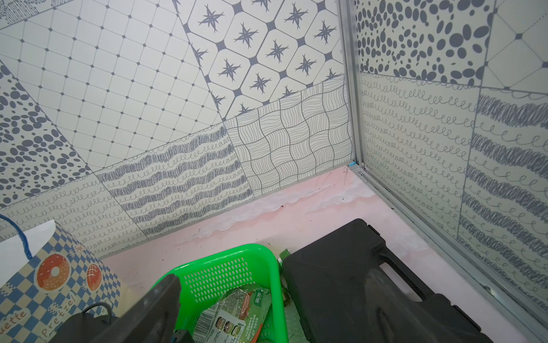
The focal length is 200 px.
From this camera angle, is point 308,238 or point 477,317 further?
point 308,238

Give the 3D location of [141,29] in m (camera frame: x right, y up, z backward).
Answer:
(-0.315, 0.313, -0.455)

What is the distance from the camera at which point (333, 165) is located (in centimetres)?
71.3

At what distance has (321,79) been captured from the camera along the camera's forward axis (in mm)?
582

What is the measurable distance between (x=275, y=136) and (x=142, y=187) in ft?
1.488

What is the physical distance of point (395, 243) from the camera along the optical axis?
414 millimetres

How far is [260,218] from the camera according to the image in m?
0.601

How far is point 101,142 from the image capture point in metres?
0.545

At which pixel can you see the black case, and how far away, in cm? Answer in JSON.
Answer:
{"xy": [371, 287], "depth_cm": 9.0}

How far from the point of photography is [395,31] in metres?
0.393

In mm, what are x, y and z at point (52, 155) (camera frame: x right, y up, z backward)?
(-621, 40, -537)

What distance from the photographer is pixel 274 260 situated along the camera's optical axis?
0.349 metres

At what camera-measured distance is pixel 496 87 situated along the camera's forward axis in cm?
26.7

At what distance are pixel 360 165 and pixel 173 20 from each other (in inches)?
26.42

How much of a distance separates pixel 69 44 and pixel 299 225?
0.686 metres

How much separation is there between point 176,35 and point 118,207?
0.528 meters

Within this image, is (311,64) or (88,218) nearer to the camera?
(311,64)

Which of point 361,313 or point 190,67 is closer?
point 361,313
